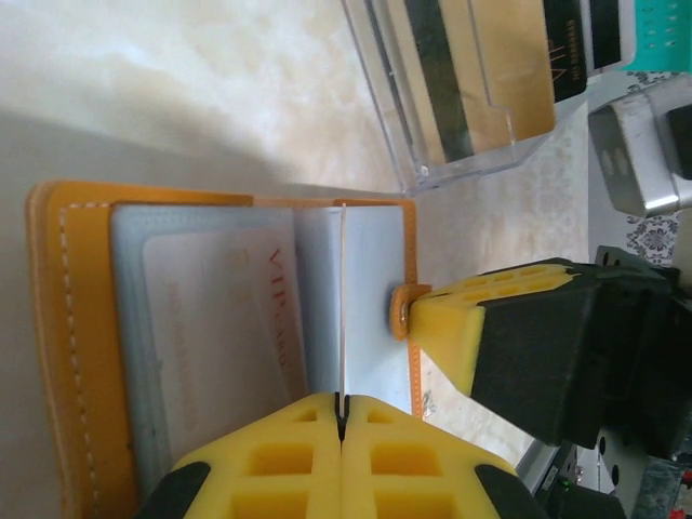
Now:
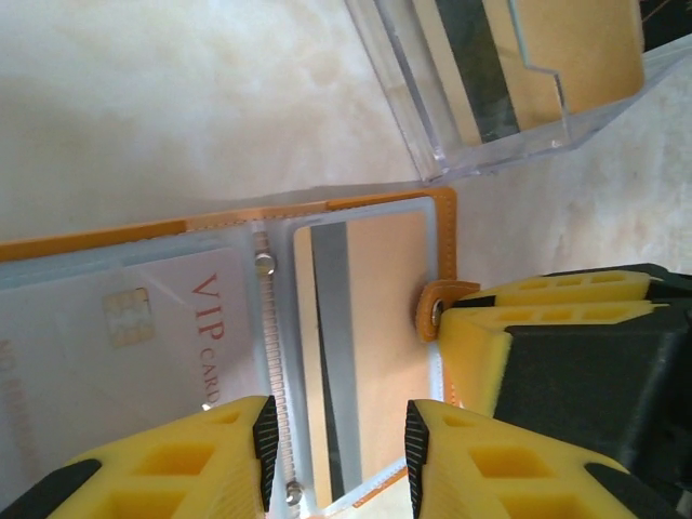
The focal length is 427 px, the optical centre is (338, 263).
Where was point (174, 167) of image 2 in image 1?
[254, 156]
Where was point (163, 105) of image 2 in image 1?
[248, 106]
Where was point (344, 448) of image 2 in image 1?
hidden
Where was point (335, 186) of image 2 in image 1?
[353, 185]
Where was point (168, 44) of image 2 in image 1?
[252, 59]
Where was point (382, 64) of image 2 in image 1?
[380, 93]
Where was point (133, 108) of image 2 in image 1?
[229, 105]
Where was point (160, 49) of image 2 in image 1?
[247, 62]
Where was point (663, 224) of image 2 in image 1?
[544, 238]
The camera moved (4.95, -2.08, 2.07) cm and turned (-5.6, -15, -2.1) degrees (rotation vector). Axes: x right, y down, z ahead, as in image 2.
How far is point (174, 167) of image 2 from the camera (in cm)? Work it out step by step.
In image 1: (254, 156)
Lens distortion: small
Corrected for the turn = (254, 156) rotated by (5.6, 15, 2.1) degrees = (371, 111)
Shift in x = 371 - 174 = 197 px
Pixels from centre = 371 - 338 = 33 px
Depth = (focal length * move right - pixels from centre * move ahead) / shift = (427 * 4.95 - 33 * 2.07) / 197 = (2113.65 - 68.31) / 197 = 2045.34 / 197 = 10.4 cm
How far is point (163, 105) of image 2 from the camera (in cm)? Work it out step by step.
In image 1: (248, 106)
Lens distortion: small
Corrected for the turn = (248, 106) rotated by (5.6, 15, 2.1) degrees = (367, 59)
Shift in x = 367 - 163 = 204 px
Pixels from centre = 367 - 338 = 29 px
Depth = (focal length * move right - pixels from centre * move ahead) / shift = (427 * 4.95 - 29 * 2.07) / 204 = (2113.65 - 60.03) / 204 = 2053.62 / 204 = 10.1 cm
